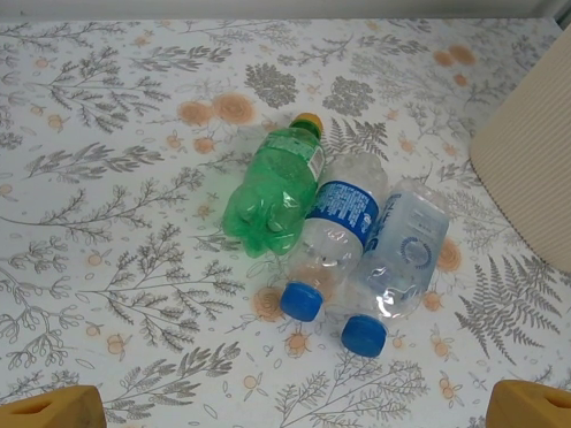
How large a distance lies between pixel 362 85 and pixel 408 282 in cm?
27.4

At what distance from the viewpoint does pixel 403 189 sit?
0.404 meters

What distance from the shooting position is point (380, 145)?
0.495 m

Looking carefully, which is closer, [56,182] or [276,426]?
[276,426]

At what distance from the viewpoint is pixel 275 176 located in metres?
0.351

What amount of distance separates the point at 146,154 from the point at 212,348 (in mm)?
180

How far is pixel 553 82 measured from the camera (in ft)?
1.362

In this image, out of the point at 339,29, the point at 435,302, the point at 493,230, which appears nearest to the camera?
the point at 435,302

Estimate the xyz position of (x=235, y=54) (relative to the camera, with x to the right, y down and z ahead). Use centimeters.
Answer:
(-5.4, -17.2, 49.9)

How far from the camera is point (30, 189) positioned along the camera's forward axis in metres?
0.355

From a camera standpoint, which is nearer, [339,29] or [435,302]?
[435,302]

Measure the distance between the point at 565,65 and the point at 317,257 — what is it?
0.927ft

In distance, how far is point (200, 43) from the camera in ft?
1.611

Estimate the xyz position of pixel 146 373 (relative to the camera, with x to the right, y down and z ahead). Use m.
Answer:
(-0.098, 0.112, 0.313)

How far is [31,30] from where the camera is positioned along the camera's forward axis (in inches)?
17.06

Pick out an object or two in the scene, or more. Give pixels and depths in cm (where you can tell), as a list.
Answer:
- blue-label bottle (333,231): 35.3 cm
- clear bottle (400,253)
- green bottle (274,186): 34.2 cm

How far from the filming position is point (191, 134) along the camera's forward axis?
428mm

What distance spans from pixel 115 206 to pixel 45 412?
311 millimetres
